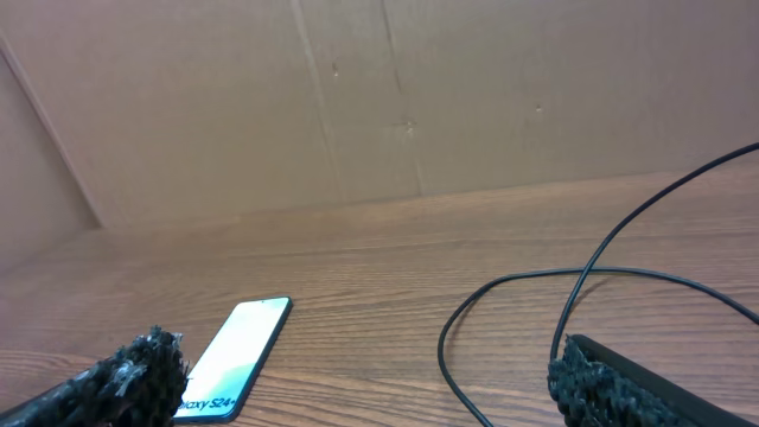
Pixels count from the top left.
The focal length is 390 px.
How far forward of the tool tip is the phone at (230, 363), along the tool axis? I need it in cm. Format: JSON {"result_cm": 21.2}
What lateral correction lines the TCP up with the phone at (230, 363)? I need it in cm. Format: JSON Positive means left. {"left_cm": 14.7}
